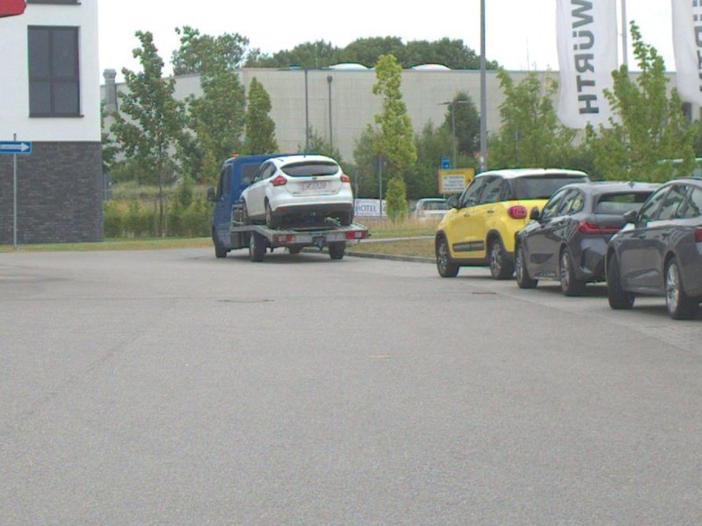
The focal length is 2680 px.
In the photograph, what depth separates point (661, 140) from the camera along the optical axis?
171ft

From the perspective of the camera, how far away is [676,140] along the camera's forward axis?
52.4 metres

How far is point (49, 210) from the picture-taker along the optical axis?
74.8 metres

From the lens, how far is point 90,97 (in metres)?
75.9

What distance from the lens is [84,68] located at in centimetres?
7580

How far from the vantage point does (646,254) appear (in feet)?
98.0

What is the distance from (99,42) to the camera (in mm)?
75785

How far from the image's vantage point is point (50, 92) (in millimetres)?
74814
